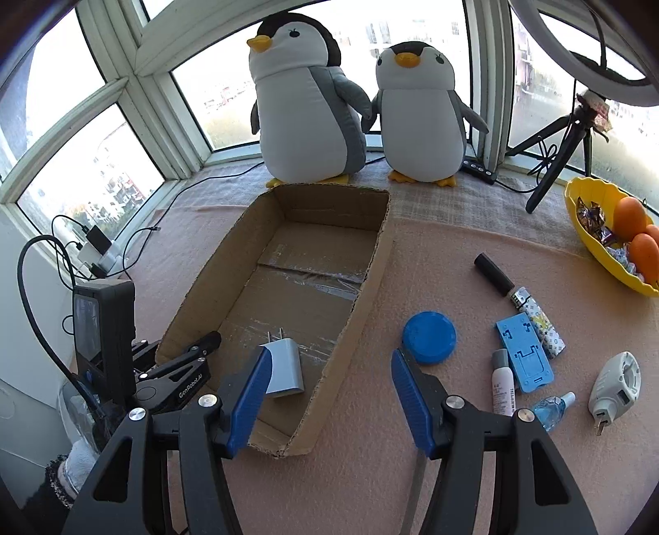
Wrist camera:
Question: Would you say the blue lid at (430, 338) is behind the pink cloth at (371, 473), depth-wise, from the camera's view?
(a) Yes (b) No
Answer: a

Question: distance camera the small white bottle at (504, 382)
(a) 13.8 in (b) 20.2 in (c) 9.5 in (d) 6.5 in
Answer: d

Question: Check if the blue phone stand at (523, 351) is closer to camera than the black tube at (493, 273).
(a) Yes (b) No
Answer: a

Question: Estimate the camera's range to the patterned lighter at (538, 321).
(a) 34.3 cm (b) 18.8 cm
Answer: b

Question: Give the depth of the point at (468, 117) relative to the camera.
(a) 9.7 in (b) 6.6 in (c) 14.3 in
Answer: a

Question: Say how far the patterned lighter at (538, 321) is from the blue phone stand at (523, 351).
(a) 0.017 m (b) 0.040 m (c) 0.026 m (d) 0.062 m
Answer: b

